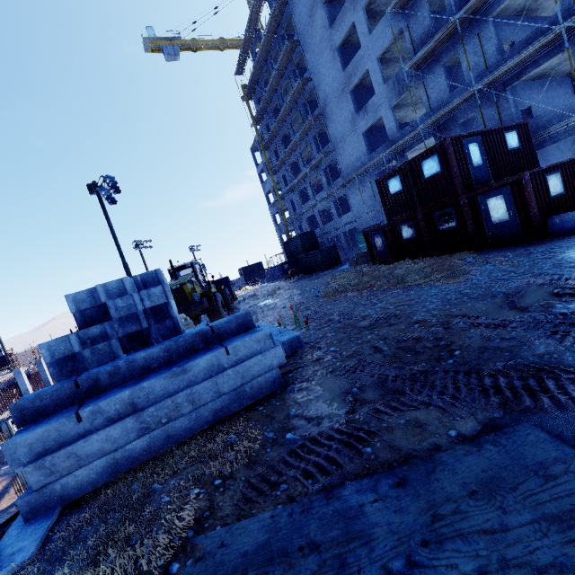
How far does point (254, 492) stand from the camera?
3170mm

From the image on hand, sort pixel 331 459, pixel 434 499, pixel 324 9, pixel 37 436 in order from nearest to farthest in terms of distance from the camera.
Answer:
pixel 434 499 < pixel 331 459 < pixel 37 436 < pixel 324 9

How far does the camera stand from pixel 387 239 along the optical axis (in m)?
17.8

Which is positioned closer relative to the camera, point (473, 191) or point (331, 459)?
point (331, 459)

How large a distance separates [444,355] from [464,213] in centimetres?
1043

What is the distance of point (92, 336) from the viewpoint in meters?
5.76

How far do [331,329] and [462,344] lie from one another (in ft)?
12.3

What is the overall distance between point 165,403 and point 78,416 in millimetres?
1168

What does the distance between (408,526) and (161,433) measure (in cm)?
385

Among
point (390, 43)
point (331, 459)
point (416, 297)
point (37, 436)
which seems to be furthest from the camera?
point (390, 43)

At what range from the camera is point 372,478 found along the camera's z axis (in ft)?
8.96

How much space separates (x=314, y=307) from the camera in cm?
1246

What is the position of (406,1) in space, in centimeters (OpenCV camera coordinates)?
(801, -1925, 1934)

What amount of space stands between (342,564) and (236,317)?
4.37 m

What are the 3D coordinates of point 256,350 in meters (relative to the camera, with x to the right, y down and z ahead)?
(-0.59, 1.20, 5.46)

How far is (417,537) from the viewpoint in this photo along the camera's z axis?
82.3 inches

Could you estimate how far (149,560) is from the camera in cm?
259

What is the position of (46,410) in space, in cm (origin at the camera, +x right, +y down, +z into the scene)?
(-379, 193, 452)

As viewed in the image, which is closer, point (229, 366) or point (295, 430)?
point (295, 430)

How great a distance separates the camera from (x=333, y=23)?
2616 cm

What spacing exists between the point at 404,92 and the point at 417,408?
26.0 m

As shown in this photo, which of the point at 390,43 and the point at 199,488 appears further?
the point at 390,43

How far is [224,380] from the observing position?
511cm
